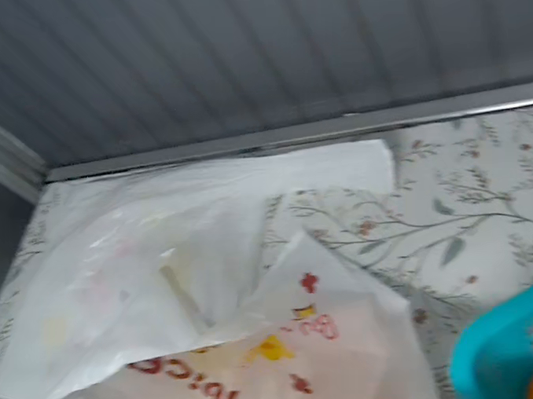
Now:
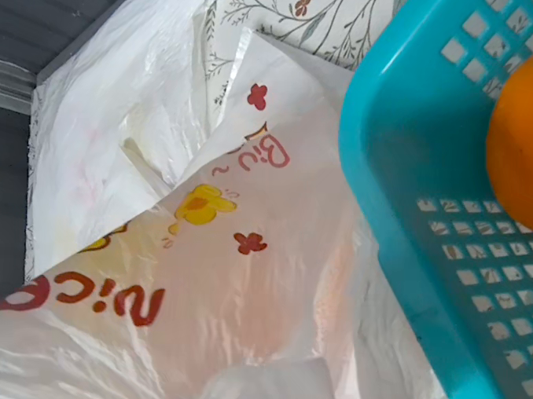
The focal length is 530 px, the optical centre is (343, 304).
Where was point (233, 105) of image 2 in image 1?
[284, 280]
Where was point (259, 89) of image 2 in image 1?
[311, 277]
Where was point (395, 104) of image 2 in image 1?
[490, 351]
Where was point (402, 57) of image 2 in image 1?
[505, 327]
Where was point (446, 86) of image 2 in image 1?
[519, 348]
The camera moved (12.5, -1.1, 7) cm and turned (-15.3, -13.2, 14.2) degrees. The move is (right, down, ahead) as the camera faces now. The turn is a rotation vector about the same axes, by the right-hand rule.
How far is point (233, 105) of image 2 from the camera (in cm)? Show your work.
In image 1: (284, 280)
Lens distortion: small, but non-square pixels can throw off triangulation
Estimated depth ≈ 40.8 cm
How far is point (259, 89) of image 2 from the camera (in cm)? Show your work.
In image 1: (311, 277)
Lens distortion: small, but non-square pixels can throw off triangulation
Estimated depth ≈ 38.6 cm
